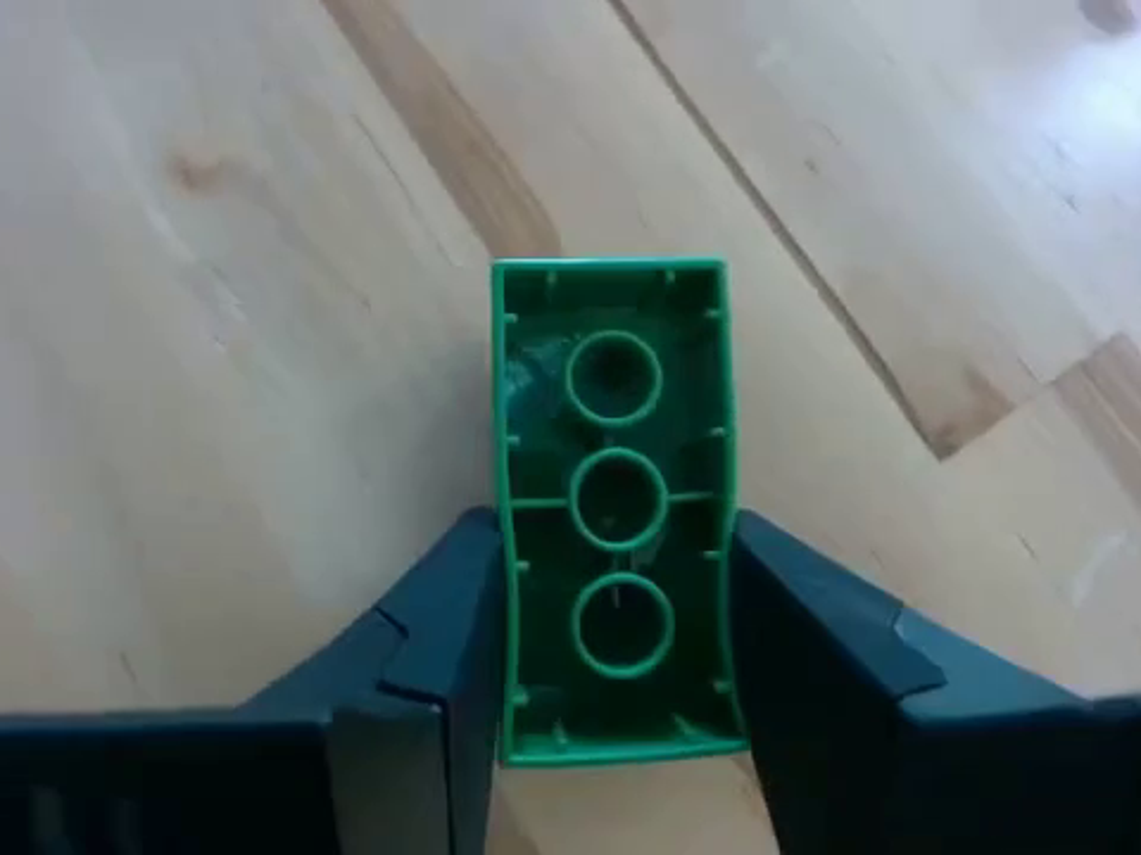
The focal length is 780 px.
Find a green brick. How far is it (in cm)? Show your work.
Pixel: (612, 324)
Edges: (611, 260), (622, 760)
Size in the image = sqrt((622 - 611)^2 + (760 - 260)^2) = 500 px
Actual size: about 6.3 cm
Depth = focal length * actual size / size in the image = 780 * 6.3 / 500 = 9.8 cm
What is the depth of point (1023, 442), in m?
0.130
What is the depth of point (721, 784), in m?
0.117
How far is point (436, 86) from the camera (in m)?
0.133
